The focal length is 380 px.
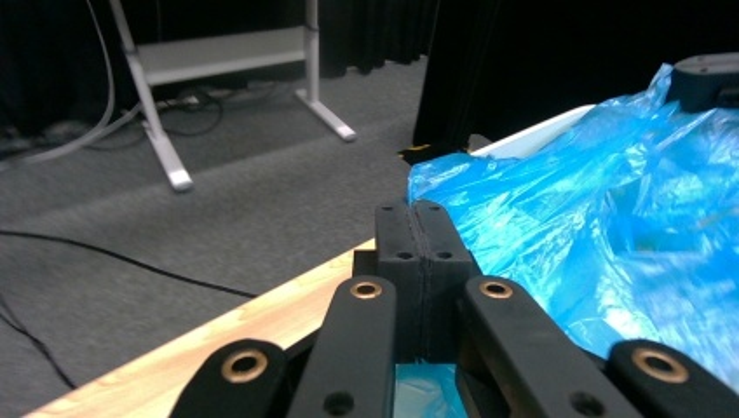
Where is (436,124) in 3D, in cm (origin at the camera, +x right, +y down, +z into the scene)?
(27.3, -35.5, 156.4)

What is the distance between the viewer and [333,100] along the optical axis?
2009 millimetres

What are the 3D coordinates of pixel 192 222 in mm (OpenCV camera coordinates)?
(-614, 41, 1302)

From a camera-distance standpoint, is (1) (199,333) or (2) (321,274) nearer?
(1) (199,333)

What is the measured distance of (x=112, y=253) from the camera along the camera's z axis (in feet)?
3.85

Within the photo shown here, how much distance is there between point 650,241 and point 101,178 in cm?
168.7

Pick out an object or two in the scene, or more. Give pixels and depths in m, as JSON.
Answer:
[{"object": "blue bag", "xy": [593, 216], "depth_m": 0.144}, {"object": "grey carpet", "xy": [145, 317], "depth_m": 1.041}]

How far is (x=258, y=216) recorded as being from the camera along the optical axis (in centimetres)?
135.2

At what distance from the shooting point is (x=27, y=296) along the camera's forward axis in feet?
3.43

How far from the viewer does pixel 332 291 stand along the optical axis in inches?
17.49

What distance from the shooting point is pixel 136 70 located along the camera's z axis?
137.4 cm

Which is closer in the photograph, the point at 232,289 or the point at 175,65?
the point at 232,289

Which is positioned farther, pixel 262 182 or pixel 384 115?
pixel 384 115

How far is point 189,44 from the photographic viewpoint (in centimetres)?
146.8

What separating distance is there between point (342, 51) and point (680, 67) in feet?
7.02

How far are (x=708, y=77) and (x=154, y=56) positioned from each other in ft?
5.45

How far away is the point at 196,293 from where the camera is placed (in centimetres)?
110.9

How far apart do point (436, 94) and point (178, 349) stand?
131.8 cm
